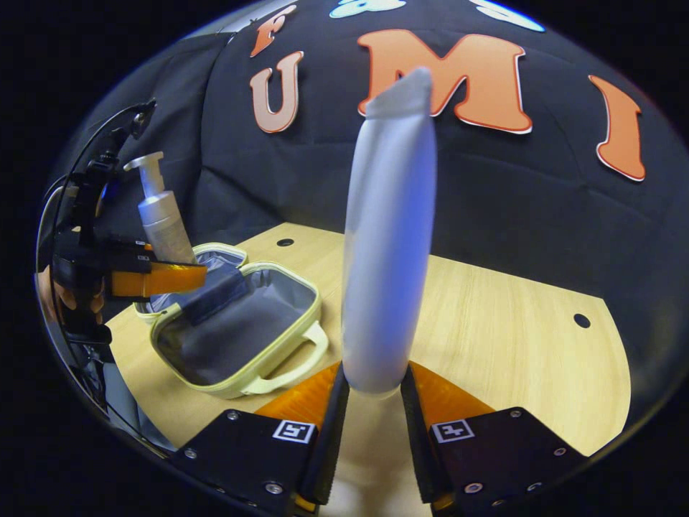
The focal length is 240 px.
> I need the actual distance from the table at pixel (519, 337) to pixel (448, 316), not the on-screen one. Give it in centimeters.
About 14.9 centimeters.
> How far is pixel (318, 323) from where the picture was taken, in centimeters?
About 35.6 centimeters.
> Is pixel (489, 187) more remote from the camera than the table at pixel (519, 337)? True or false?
True.
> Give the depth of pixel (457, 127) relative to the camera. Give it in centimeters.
About 33.8 centimeters.
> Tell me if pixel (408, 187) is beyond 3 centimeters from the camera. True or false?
True.
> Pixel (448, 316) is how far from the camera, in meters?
About 0.377 meters.
